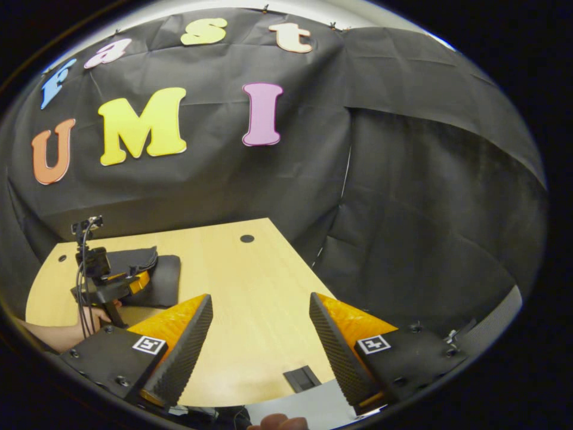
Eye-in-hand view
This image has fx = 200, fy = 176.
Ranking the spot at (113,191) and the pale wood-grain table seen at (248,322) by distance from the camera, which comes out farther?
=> The more distant is the spot at (113,191).
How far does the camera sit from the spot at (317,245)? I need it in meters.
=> Looks like 1.098 m.
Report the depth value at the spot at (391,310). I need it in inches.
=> 31.5 in.
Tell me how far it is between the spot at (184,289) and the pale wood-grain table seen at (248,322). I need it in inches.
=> ~8.3 in
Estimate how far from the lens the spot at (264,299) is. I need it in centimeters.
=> Somewhere near 43.8 cm.
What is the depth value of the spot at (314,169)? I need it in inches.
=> Looks like 33.4 in.
